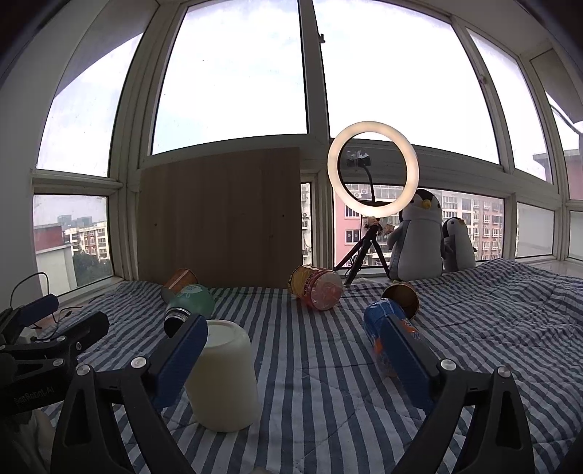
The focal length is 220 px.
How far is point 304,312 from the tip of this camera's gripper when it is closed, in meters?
0.314

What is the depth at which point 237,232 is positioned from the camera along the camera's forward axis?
1.982ft

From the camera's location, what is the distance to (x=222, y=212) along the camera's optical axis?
605 millimetres

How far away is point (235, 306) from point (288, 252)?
212 mm

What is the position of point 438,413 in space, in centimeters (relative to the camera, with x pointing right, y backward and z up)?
(4.2, -4.1, -4.6)

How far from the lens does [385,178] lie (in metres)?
0.611

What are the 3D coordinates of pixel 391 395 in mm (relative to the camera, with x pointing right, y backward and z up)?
(108, -191, -155)

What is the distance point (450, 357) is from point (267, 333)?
29.0 centimetres

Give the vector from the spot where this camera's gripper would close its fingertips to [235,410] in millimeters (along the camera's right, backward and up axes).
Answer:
(-51, -28, -101)

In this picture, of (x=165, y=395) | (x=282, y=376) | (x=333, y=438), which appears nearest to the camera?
(x=165, y=395)

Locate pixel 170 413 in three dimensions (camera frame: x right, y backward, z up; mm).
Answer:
(-127, -163, -167)

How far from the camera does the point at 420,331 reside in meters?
0.315

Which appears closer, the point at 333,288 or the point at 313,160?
the point at 333,288

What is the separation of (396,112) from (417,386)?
845 mm

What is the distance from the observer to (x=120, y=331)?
0.999 feet

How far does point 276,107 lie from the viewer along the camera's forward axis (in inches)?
24.65

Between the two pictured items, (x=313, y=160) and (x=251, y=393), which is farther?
(x=313, y=160)

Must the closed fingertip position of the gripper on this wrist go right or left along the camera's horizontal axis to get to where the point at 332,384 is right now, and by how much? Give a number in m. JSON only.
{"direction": "right", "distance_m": 0.045}

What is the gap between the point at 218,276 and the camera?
610 mm

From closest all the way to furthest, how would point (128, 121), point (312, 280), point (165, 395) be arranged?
point (165, 395)
point (312, 280)
point (128, 121)

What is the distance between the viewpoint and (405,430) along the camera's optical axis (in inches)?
5.45

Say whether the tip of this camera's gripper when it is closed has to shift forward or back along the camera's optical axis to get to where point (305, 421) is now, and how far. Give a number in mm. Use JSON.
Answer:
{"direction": "forward", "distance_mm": 41}

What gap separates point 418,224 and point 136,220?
3.130 ft

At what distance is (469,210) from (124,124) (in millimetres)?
1401

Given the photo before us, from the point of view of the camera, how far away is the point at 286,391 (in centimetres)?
21.8

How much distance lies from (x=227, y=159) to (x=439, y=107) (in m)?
0.831

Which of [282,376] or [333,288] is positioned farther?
[333,288]
